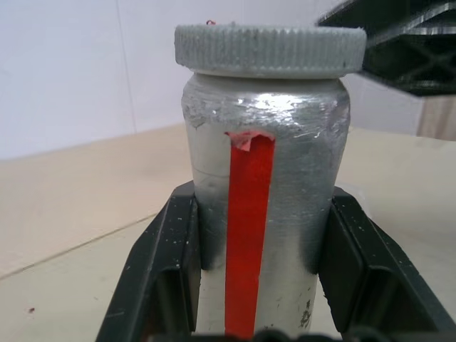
the ribbed grey lid depth estimate: 0.055 metres
